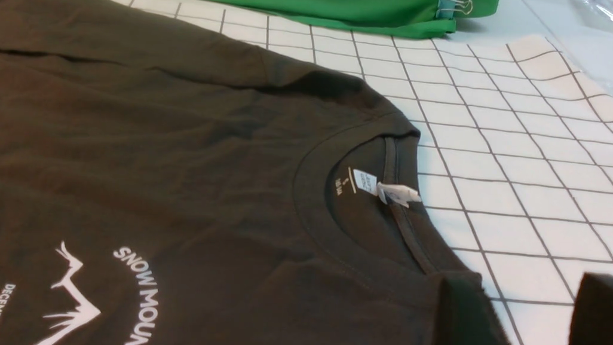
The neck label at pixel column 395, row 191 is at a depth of 382 mm.
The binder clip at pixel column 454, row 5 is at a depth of 660 mm.
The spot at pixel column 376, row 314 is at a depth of 302 mm.
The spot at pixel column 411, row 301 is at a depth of 309 mm.
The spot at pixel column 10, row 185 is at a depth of 351 mm.
